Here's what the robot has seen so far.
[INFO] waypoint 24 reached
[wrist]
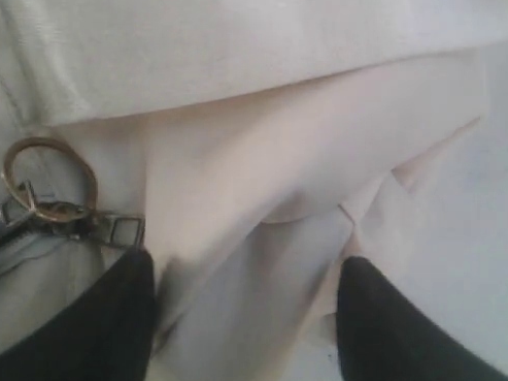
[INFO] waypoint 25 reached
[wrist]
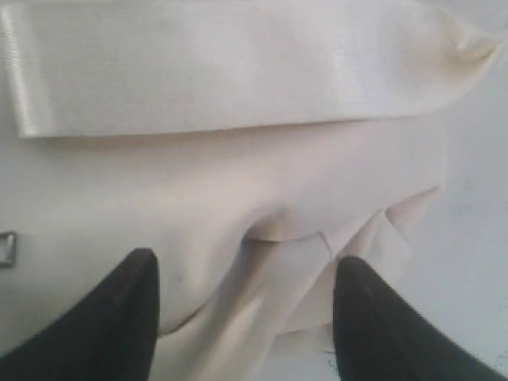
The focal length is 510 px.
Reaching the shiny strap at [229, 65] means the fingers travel 0 inches to the left, 2 inches up and 1 inch forward.
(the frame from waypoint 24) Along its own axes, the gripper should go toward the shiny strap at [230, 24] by 0 inches to the left and 2 inches up.
